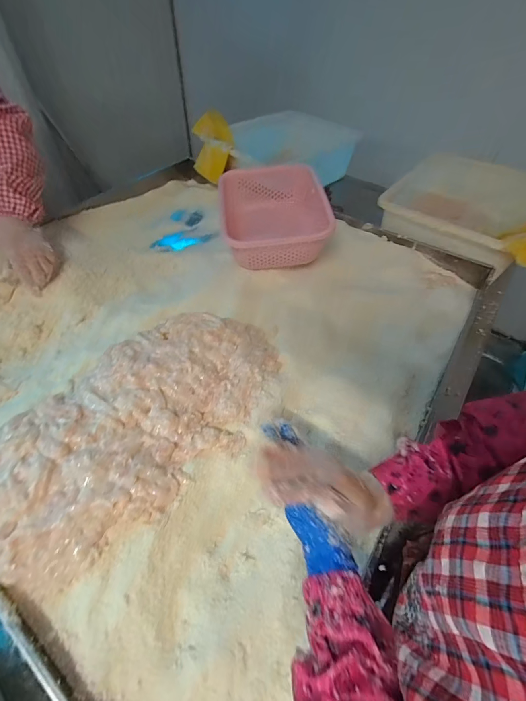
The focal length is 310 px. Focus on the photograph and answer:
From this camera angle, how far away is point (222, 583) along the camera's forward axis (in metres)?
0.39

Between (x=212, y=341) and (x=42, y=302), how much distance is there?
0.42 meters

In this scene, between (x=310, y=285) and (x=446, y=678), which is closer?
(x=446, y=678)

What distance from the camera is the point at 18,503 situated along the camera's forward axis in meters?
0.38

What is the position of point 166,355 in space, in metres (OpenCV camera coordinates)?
(-0.166, 0.009, 0.535)

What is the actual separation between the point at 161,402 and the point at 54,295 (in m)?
0.42

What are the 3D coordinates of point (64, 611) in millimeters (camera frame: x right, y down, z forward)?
(-226, 298, 353)

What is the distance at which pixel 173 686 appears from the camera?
1.059 feet

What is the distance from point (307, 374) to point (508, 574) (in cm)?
43.9

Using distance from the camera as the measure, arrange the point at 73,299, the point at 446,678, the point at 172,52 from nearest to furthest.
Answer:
the point at 446,678 → the point at 73,299 → the point at 172,52

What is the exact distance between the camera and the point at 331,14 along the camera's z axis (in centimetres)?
55.8

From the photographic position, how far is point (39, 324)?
25.82 inches

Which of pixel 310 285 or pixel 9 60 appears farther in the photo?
pixel 9 60

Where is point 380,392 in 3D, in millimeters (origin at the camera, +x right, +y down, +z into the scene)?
(215, 77, 568)

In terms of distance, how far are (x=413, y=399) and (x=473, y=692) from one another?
41.7 centimetres

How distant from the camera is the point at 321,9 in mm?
555

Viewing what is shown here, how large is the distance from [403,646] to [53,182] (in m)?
2.11

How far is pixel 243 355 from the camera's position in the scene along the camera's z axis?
569 mm

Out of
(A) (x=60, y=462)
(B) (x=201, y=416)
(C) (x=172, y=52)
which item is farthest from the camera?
(C) (x=172, y=52)

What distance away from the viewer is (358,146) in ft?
3.88

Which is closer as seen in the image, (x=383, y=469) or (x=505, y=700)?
(x=505, y=700)

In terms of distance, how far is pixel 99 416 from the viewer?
46.2cm

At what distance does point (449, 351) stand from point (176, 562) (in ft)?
1.97
